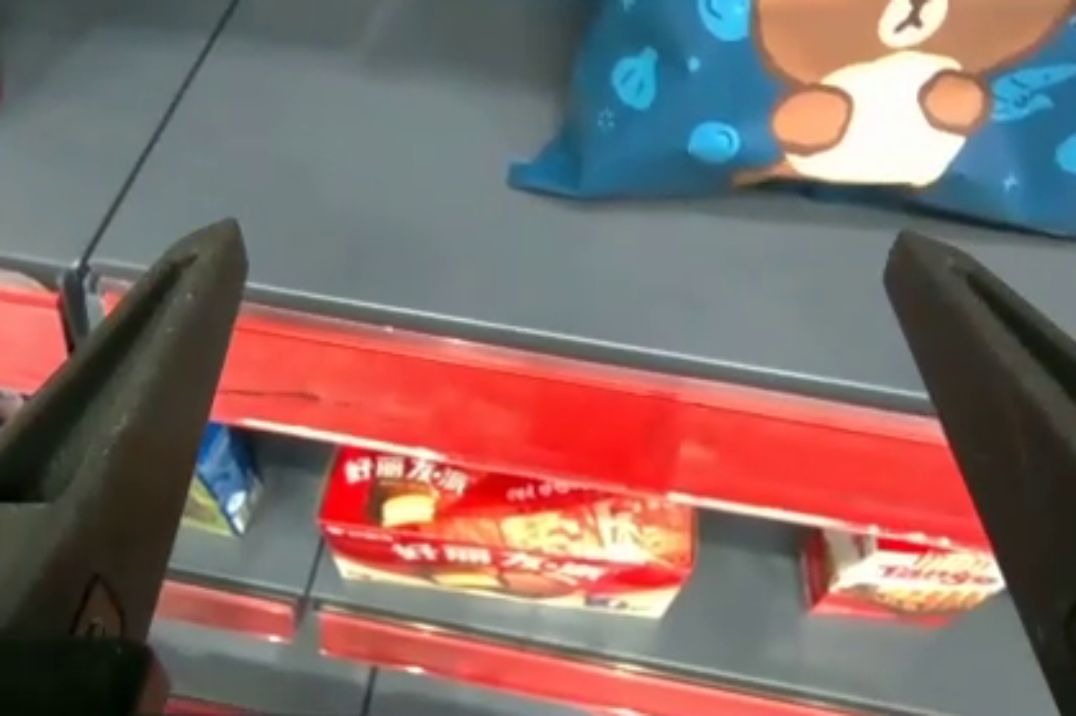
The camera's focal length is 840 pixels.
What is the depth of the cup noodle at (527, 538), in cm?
53.1
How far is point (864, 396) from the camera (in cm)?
25.2
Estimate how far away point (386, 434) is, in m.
0.270
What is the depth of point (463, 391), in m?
0.256
